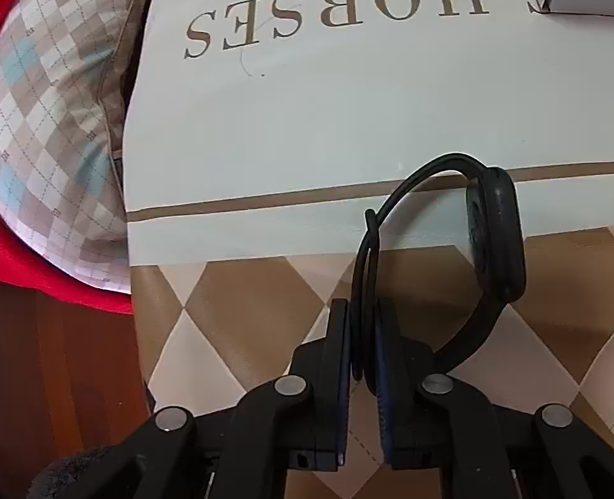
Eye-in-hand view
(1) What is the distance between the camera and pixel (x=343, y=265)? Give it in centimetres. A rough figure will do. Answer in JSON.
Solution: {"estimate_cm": 14}
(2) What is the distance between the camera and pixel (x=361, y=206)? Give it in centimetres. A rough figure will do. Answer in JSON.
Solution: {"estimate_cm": 14}
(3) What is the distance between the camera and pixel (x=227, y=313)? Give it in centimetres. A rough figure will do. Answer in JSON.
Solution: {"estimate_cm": 15}
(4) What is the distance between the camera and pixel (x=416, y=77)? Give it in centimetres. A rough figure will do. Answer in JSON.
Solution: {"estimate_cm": 13}
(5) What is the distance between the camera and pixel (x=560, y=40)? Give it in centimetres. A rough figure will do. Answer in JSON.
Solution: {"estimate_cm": 12}
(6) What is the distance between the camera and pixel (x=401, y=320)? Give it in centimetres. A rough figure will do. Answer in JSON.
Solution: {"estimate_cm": 13}
